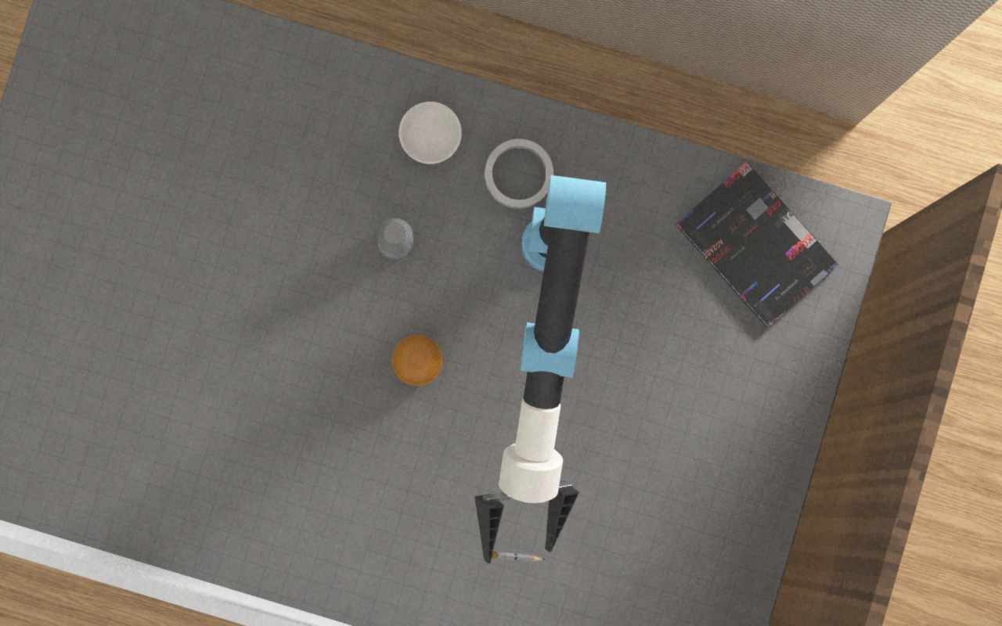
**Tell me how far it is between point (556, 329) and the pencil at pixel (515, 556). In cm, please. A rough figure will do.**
34 centimetres

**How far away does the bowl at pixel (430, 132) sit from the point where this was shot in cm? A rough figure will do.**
384 centimetres

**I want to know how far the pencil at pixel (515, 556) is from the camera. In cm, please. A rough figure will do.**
347 centimetres

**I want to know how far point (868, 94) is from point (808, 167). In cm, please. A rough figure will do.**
28 centimetres

